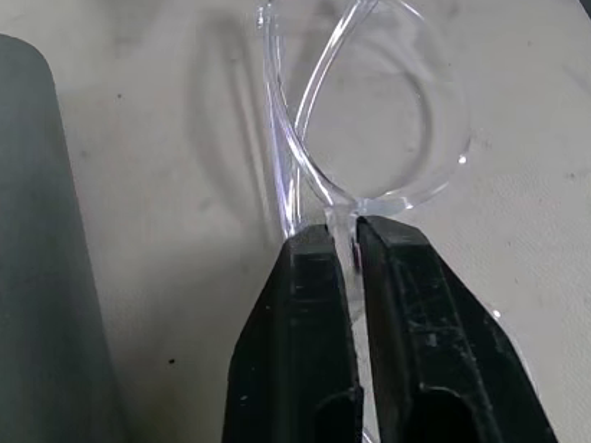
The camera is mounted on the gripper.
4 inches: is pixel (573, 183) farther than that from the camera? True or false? true
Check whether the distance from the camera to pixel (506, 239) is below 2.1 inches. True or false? false
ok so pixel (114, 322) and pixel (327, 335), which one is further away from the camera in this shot pixel (114, 322)
